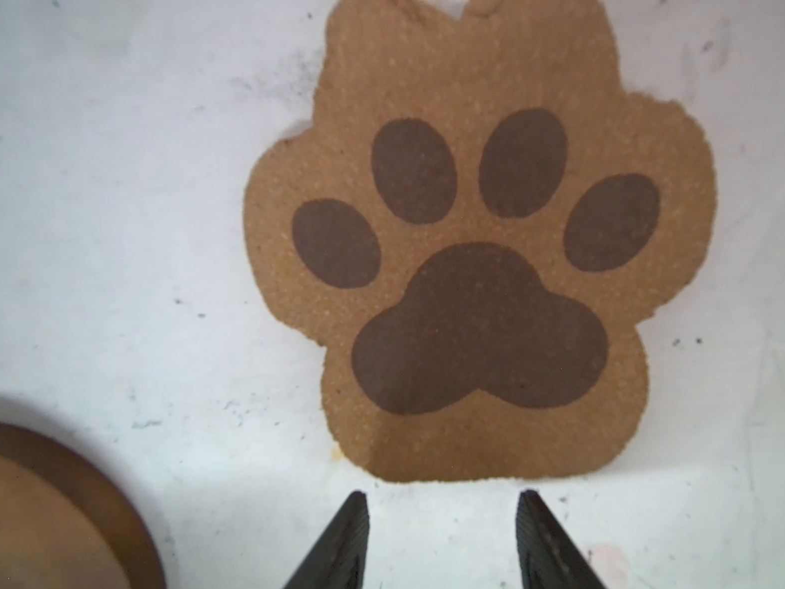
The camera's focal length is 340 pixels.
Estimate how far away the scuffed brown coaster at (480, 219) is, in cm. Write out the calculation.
Actual size: about 11.7 cm
Opposite edges: (246, 240), (708, 240)
Apparent size = 708 - 246 = 462 px
Depth = focal length * actual size / apparent size = 340 * 11.7 / 462 = 8.6 cm
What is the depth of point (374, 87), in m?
0.082
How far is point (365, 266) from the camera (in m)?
0.089
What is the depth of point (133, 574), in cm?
10.9
